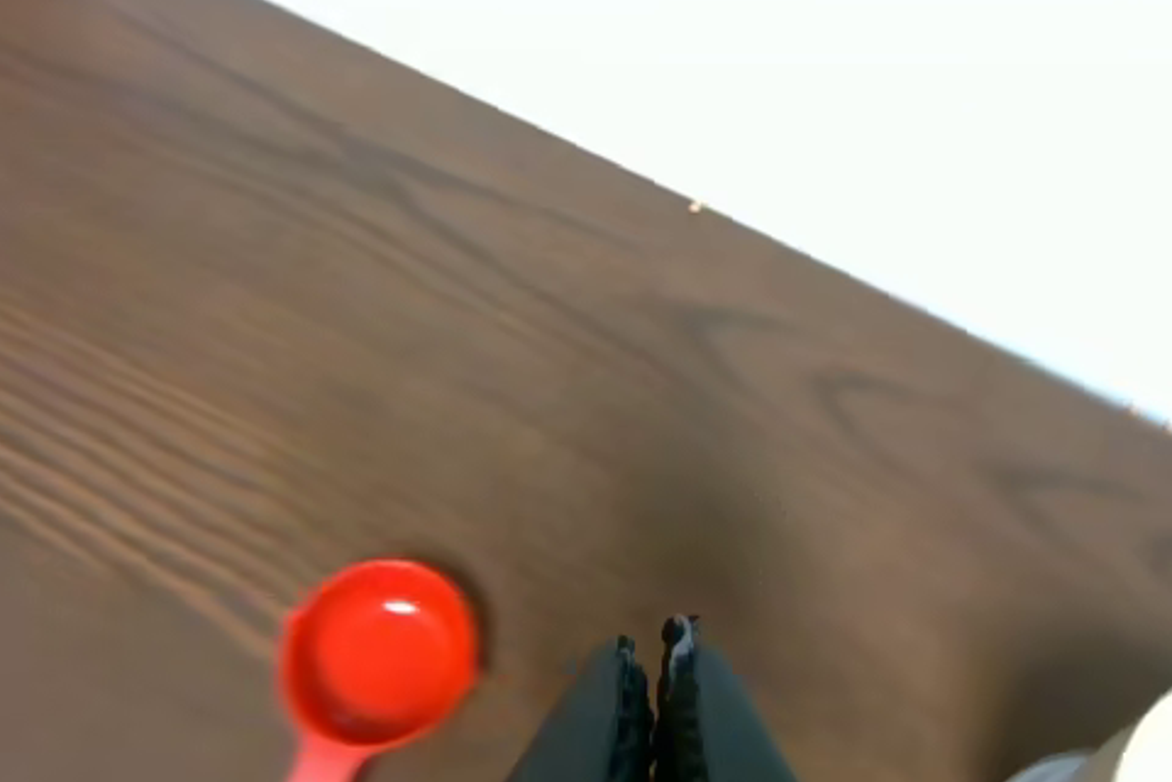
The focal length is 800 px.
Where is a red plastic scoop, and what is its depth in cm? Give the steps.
Location: (379, 651)
Edge pixels: (280, 650), (389, 749)
Size in the image = sqrt((389 - 280)**2 + (749 - 650)**2) = 147 px
True size ~ 5.0 cm
Distance = focal length * true size / size in the image = 800 * 5.0 / 147 = 27.2 cm
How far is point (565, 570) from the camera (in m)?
0.34
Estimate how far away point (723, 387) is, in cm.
41.6
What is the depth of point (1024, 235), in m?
0.43
